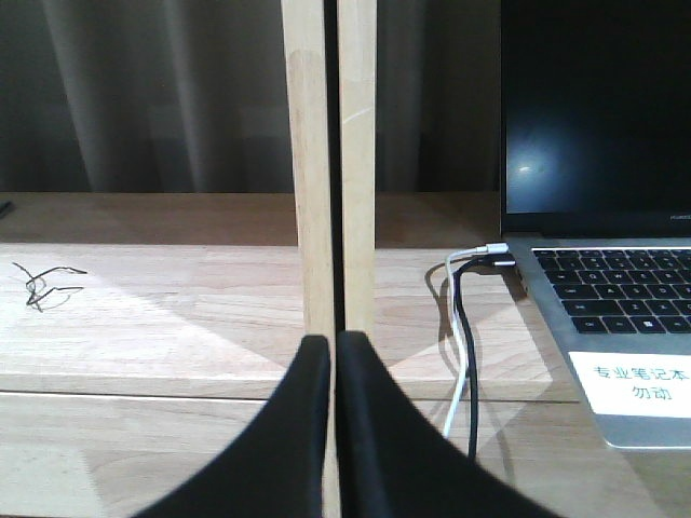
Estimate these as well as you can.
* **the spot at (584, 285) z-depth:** 15.7 inches
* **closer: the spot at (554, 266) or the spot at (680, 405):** the spot at (680, 405)
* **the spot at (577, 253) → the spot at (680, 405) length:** 7.0 inches
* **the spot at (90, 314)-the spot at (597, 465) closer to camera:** the spot at (597, 465)
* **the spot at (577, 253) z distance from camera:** 17.6 inches
